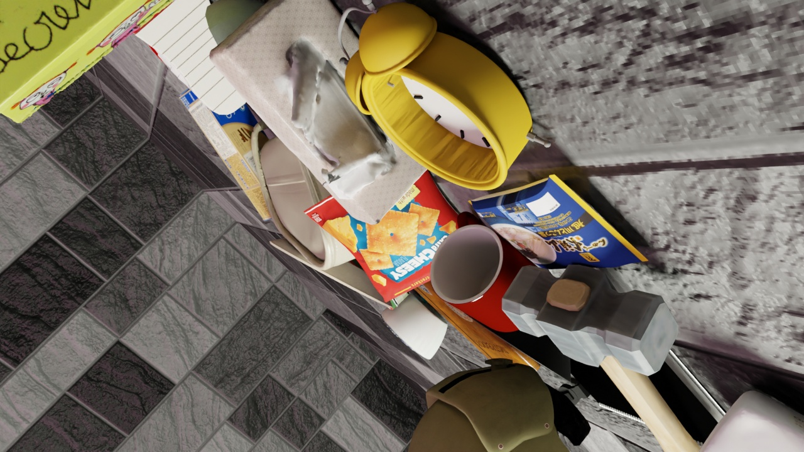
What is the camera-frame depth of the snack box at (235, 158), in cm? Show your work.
Edge pixels: (183, 91), (270, 218)
True size parallel to the image plane ≈ 21.3 cm
Size in the image = √((270 − 183)² + (218 − 91)²) = 154 px
Focal length ≈ 580 px
Distance = focal length × true size / size in the image = 580 × 21.3 / 154 = 80.2 cm
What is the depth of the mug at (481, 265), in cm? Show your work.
Edge pixels: (430, 276), (518, 328)
True size parallel to the image plane ≈ 9.3 cm
Size in the image = √((518 − 430)² + (328 − 276)²) = 102 px
Distance = focal length × true size / size in the image = 580 × 9.3 / 102 = 52.9 cm
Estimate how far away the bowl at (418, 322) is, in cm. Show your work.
Edge pixels: (385, 309), (435, 354)
True size parallel to the image plane ≈ 11.5 cm
Size in the image = √((435 − 385)² + (354 − 309)²) = 67 px
Distance = focal length × true size / size in the image = 580 × 11.5 / 67 = 99.6 cm
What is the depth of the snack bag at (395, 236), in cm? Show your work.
Edge pixels: (331, 196), (399, 296)
True size parallel to the image plane ≈ 12.2 cm
Size in the image = √((399 − 331)² + (296 − 196)²) = 121 px
Distance = focal length × true size / size in the image = 580 × 12.2 / 121 = 58.5 cm
